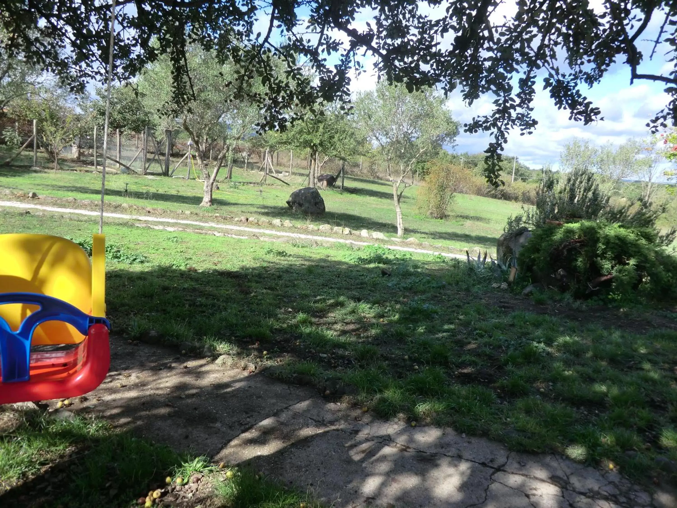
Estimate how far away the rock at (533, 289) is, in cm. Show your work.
Edges: (521, 294), (543, 286)
Actual span ~ 39.1 cm
Span in pixels = sqrt((543 - 521)**2 + (294 - 286)**2) = 23 px
Focal length ~ 460 px
Depth = focal length * actual span / span in pixels = 460 * 39.1 / 23 = 782.0 cm
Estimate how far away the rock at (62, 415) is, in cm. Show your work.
Edges: (49, 413), (76, 416)
Actual span ~ 17.9 cm
Span in pixels = sqrt((76 - 49)**2 + (416 - 413)**2) = 27 px
Depth = focal length * actual span / span in pixels = 460 * 17.9 / 27 = 305.0 cm
